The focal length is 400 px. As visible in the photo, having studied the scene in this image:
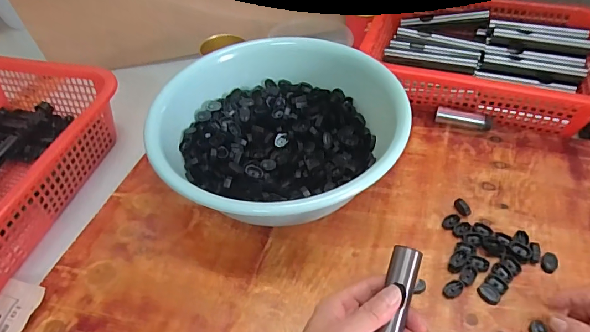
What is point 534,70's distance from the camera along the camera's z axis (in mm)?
602

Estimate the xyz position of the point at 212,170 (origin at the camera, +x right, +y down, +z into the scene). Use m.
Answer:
(-0.101, 0.005, 0.494)

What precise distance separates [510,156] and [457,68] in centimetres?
16.7

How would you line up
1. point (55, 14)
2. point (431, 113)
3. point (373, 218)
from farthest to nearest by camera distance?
1. point (55, 14)
2. point (431, 113)
3. point (373, 218)

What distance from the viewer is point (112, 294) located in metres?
0.43

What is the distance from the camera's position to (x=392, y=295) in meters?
0.34

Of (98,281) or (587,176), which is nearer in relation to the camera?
(98,281)

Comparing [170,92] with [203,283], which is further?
[170,92]

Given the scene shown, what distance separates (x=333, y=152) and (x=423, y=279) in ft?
0.62

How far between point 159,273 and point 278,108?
0.26 m

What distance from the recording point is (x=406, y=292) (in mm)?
348

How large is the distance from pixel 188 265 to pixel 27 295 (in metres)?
0.17

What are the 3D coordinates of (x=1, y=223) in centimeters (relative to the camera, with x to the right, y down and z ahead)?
(-30.4, 5.9, 41.6)

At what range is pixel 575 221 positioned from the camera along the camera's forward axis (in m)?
0.46

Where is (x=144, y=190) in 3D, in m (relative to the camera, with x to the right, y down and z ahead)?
(-0.198, 0.032, 0.530)

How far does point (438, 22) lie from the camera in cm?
68.1

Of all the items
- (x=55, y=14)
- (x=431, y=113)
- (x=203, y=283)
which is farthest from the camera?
(x=55, y=14)

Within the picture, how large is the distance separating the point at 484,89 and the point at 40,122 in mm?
634

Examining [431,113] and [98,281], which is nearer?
[98,281]

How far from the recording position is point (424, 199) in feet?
1.61

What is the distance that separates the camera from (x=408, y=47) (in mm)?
643

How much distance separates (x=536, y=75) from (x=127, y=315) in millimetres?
635

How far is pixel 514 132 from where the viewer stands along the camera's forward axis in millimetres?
557
